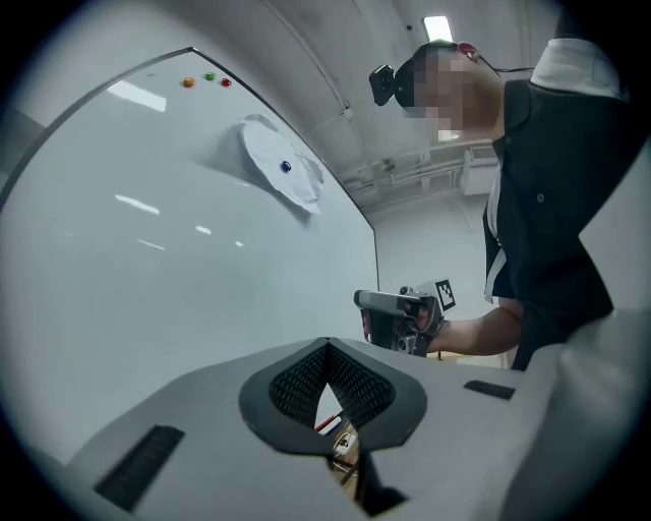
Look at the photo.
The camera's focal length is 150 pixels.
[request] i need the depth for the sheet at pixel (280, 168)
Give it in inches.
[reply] That's 13.8 inches.
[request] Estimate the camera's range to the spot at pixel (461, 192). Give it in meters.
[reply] Maybe 2.060 meters.
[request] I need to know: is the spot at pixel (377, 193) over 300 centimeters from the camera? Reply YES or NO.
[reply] NO.
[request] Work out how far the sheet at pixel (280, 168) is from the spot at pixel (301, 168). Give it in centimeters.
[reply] About 9.8 centimeters.
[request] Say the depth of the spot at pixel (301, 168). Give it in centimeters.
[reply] 42.5 centimeters.
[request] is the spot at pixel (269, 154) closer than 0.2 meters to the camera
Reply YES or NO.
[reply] NO.
